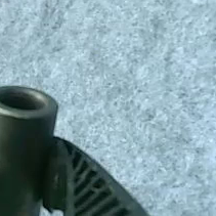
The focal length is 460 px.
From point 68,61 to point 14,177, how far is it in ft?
0.34

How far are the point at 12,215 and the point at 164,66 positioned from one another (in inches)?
3.93

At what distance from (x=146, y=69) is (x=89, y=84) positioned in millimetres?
26

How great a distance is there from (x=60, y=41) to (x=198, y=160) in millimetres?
78

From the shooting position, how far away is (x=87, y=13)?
0.21 metres

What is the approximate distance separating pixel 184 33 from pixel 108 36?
33 mm

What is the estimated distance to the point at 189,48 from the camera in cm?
19.1

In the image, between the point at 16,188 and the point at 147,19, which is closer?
the point at 16,188

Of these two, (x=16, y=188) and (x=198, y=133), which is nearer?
(x=16, y=188)

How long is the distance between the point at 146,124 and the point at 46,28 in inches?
2.54

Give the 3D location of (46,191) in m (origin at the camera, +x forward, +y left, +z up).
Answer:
(0.121, 0.016, -0.022)

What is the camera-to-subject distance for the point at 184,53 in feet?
0.63

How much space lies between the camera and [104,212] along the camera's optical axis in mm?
99

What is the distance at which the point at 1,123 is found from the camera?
0.11m

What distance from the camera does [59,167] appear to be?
115mm

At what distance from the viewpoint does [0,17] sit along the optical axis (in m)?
0.22

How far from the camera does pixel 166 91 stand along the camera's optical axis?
7.62 inches

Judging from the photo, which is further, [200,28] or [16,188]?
[200,28]

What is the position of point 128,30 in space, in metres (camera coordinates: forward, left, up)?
(0.200, -0.009, 0.033)

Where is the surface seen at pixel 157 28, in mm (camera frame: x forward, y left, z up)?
(196, -20, 33)

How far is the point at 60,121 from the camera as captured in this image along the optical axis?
0.685 feet
